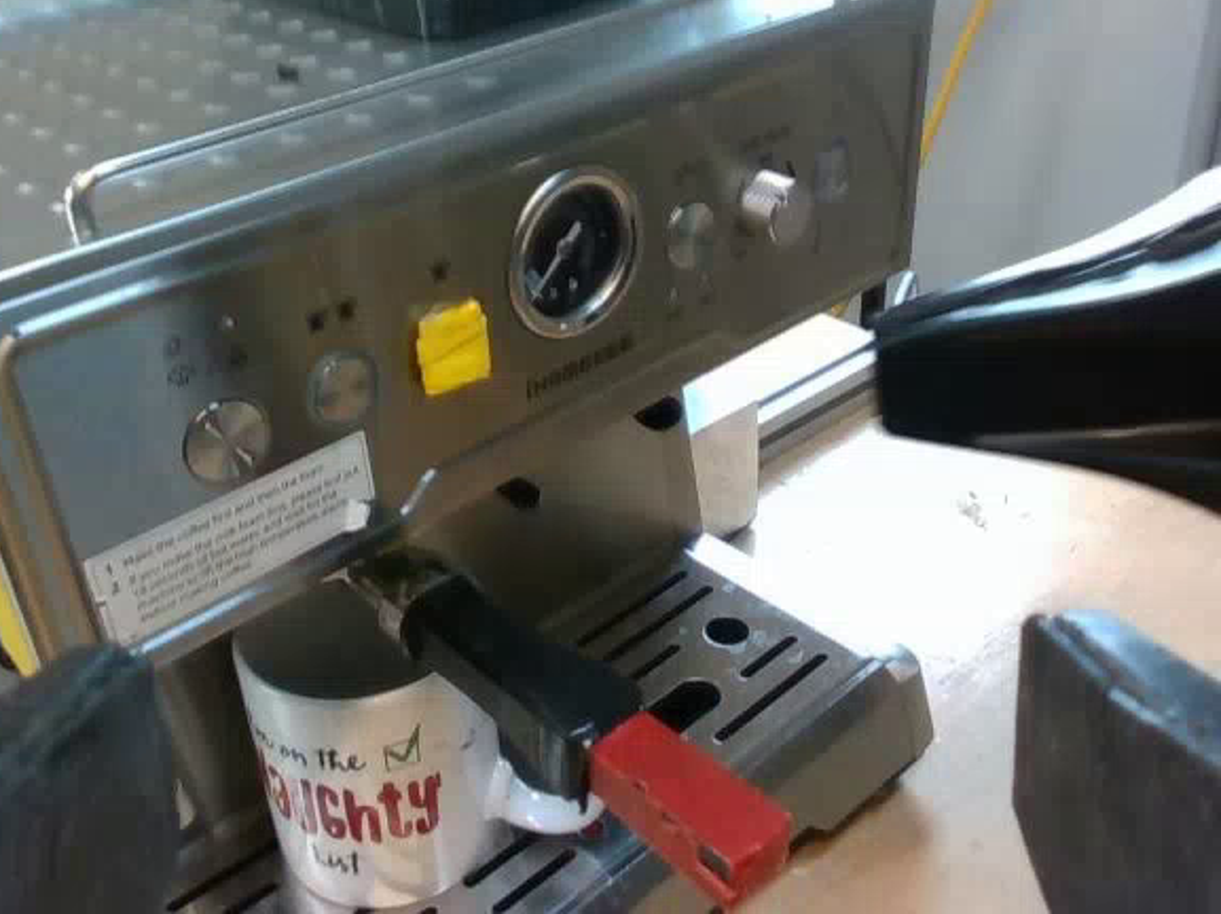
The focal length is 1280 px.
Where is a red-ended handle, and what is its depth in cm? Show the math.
Pixel: (697, 813)
Edges: (601, 738), (772, 873)
Size in the image = √((772 - 601)² + (873 - 738)²) = 218 px
Real size ≈ 4.9 cm
Distance = focal length × real size / size in the image = 1280 × 4.9 / 218 = 28.8 cm
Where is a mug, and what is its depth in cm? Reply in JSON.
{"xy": [386, 775], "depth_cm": 40.1}
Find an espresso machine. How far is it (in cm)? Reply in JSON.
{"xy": [269, 284], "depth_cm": 26.8}
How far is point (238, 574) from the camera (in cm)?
28.9
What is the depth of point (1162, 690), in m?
0.096
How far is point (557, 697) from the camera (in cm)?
31.1
